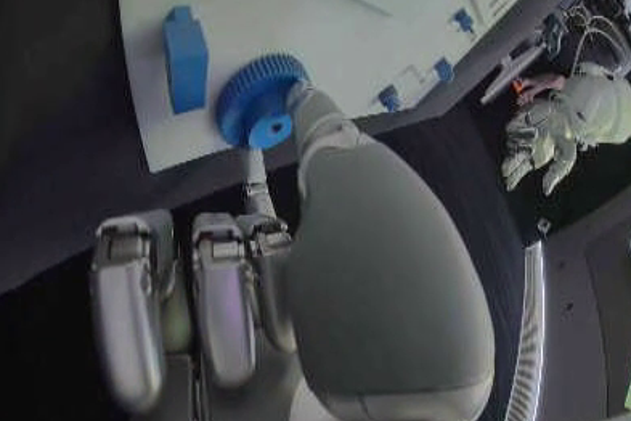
**Please, the length of the small blue block located at (187, 52)? Round it.**
3 cm

**Which one is deeper in the image, the blue toothed gear or the small blue block located at (187, 52)?**
the blue toothed gear

**What is the true 3D distance from the small blue block located at (187, 52) to the blue toothed gear located at (251, 111)? Round it.**
6 cm

